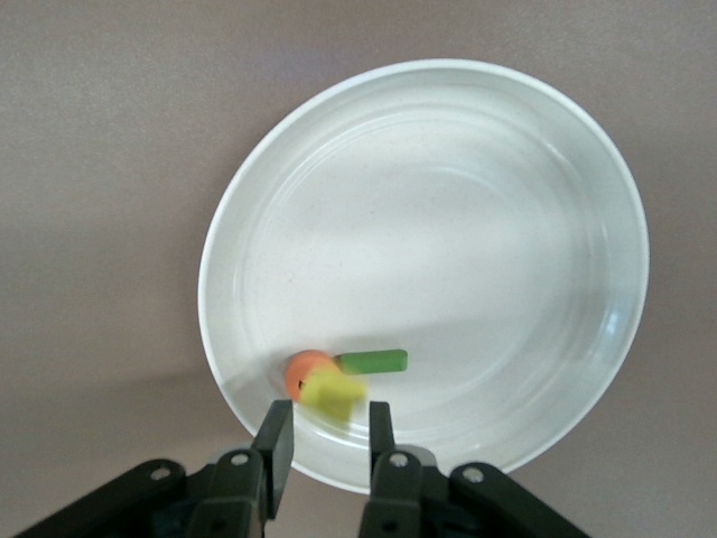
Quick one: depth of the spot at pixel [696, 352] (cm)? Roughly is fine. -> 24
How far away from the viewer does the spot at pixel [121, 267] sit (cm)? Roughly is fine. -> 19
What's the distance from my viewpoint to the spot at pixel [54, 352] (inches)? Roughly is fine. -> 8
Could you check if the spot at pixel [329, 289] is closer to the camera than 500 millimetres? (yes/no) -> yes
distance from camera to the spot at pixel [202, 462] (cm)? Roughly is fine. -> 22
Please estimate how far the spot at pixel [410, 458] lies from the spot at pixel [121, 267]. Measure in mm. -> 151
